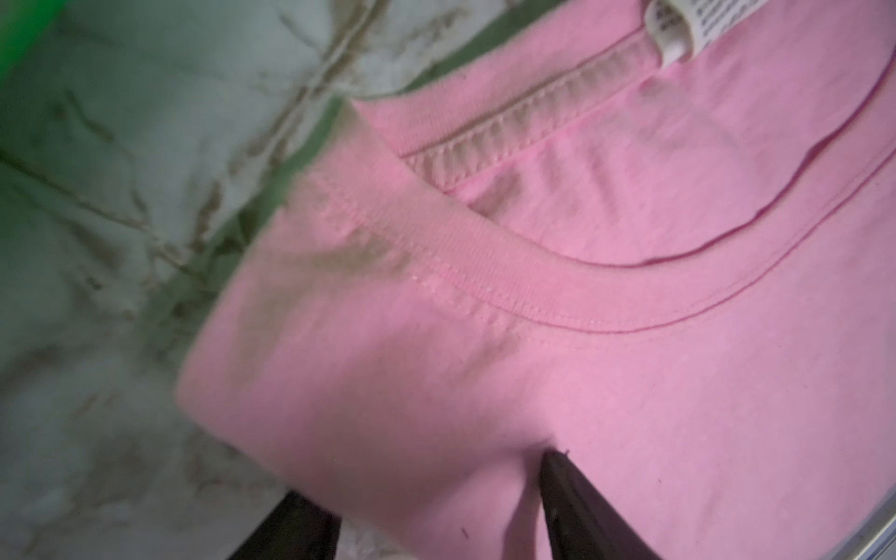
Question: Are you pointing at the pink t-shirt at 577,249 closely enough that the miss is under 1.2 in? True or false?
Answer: False.

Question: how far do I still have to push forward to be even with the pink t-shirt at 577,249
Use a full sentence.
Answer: The along-axis distance from the fingertips to the pink t-shirt at 577,249 works out to 22 mm.

